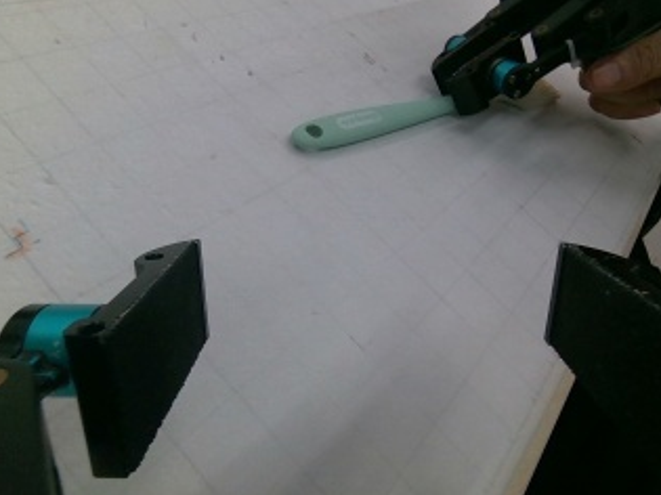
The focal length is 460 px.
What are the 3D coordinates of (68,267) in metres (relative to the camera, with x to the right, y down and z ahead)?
(-0.073, 0.006, 0.127)

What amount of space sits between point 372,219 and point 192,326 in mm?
98

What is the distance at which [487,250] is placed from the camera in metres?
0.191

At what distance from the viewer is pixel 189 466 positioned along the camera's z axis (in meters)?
0.110

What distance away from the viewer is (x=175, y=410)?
0.116 m

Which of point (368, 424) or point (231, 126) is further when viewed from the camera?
point (231, 126)

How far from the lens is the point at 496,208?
209 millimetres

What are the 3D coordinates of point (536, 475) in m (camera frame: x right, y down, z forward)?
(0.064, 0.071, 0.141)

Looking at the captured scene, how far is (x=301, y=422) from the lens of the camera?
0.409 feet

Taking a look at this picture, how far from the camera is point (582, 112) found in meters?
0.299

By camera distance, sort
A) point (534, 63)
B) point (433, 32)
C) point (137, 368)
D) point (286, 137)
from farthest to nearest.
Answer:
point (433, 32)
point (534, 63)
point (286, 137)
point (137, 368)

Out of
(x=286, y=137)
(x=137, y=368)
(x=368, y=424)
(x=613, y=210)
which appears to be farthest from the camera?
(x=613, y=210)

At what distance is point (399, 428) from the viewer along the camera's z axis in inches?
5.26

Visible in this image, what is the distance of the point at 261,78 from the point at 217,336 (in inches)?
4.92

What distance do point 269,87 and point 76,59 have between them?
76 mm

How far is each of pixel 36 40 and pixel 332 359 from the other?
0.162 meters

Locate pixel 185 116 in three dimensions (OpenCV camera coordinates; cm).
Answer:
(-5.6, -5.1, 17.5)

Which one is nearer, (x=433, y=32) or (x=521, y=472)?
(x=521, y=472)

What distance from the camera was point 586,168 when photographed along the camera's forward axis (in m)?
0.259

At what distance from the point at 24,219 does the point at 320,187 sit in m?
0.098

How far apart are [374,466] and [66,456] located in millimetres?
76

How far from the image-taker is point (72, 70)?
0.552 feet

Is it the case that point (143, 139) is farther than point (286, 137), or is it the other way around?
point (286, 137)
